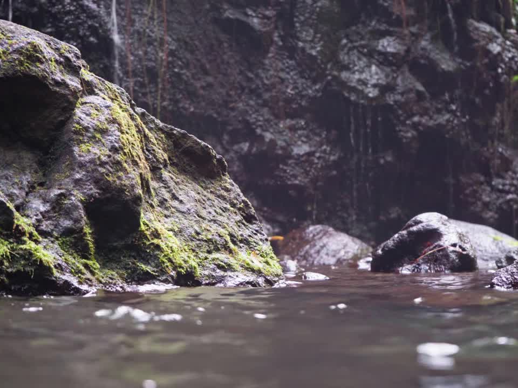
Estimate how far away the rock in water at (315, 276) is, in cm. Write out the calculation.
Edge pixels: (301, 276), (329, 278)
Real size ≈ 26.2 cm
Size in pixels = sqrt((329 - 301)^2 + (278 - 276)^2) = 28 px
Focal length ≈ 510 px
Distance = focal length * real size / size in pixels = 510 * 26.2 / 28 = 477.2 cm
